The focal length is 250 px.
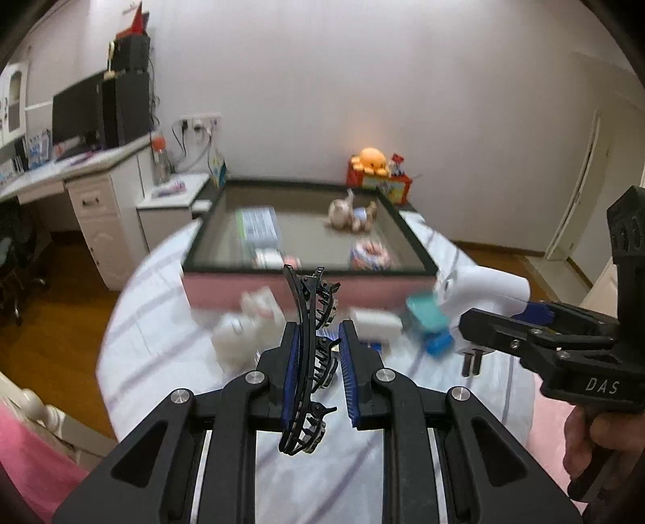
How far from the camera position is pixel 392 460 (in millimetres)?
45

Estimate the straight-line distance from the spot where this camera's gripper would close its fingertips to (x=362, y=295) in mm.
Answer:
143

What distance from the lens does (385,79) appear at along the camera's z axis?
1035mm

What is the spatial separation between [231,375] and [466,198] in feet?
6.305

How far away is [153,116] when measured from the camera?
0.972m

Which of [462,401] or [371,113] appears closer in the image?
[462,401]

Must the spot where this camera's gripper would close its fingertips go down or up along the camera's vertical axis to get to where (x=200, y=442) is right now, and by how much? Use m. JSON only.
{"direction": "down", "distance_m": 0.024}

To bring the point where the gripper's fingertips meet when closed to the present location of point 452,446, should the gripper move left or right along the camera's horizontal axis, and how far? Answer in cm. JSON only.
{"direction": "right", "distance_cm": 4.0}

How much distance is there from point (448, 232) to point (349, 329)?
1.968 m

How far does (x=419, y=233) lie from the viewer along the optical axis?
43.7cm

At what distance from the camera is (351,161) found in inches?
48.32

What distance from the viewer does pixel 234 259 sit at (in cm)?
31.2

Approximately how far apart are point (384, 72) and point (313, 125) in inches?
20.31

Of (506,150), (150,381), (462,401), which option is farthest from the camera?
(506,150)

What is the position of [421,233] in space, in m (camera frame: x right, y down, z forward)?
(0.200, -0.061, 0.439)

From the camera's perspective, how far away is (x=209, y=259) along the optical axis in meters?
0.289

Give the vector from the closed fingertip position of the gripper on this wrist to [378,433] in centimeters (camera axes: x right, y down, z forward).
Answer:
(5.2, 10.6, 3.8)

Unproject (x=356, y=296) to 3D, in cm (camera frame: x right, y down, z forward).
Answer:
(4.3, 3.4, 26.5)

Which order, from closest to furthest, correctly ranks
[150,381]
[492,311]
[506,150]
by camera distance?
[492,311]
[150,381]
[506,150]

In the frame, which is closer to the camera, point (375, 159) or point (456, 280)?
point (456, 280)

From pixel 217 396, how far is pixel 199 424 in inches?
0.50

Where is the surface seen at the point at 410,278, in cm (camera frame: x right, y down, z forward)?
(10.4, 1.5, 26.0)

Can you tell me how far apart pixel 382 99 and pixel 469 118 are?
24.93 inches

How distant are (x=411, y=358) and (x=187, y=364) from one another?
8.69 inches

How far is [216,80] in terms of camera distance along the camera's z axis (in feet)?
3.092

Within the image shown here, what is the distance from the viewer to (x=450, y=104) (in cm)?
112.4

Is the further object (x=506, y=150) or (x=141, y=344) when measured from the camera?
(x=506, y=150)
